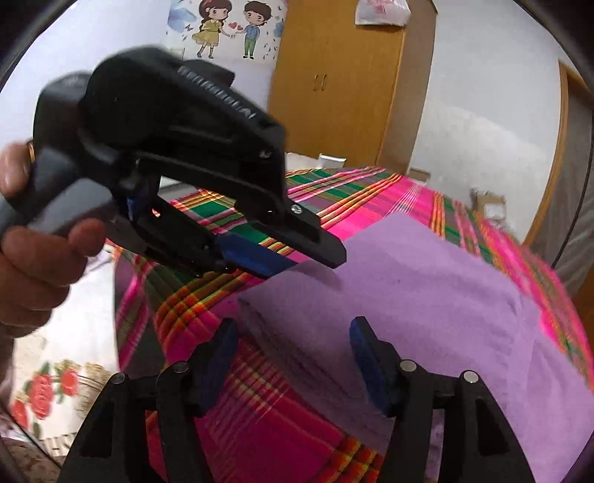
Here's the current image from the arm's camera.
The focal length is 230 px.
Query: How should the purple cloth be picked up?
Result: Pinch a fold and lift gently.
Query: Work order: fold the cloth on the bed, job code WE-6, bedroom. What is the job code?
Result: The job code is WE-6.
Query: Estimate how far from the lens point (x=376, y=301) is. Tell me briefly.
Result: The image puts point (x=376, y=301) at a depth of 13.9 cm.
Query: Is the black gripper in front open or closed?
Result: The gripper is open.
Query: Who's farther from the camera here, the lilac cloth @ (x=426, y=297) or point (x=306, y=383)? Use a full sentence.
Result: Between the lilac cloth @ (x=426, y=297) and point (x=306, y=383), the object deeper in the scene is the lilac cloth @ (x=426, y=297).
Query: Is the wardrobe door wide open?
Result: No, it's shut.
